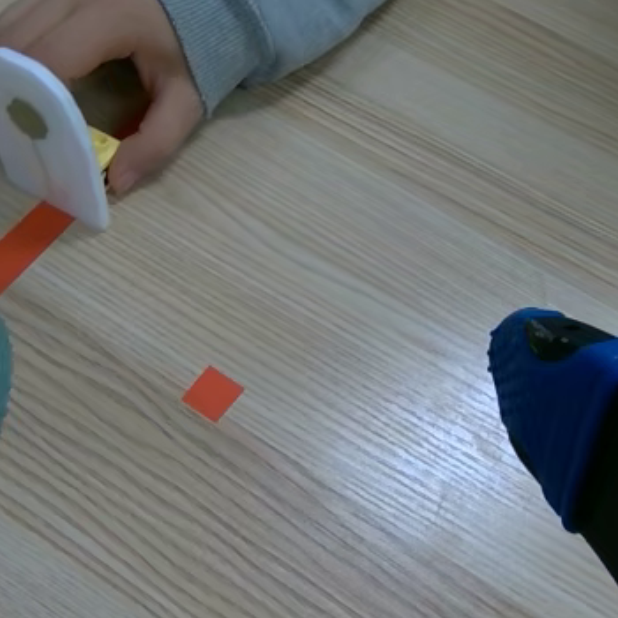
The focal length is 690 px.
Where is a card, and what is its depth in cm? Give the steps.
Position in the image: (41, 131)
Edges: (5, 48), (77, 219)
Size in pixels = √((77 − 5)² + (219 − 48)²) = 186 px
Physical size ≈ 8.5 cm
Distance from the camera = focal length × physical size / size in pixels = 690 × 8.5 / 186 = 31.5 cm
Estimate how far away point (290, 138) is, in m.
0.376
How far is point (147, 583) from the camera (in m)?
0.265
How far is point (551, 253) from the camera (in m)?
0.362
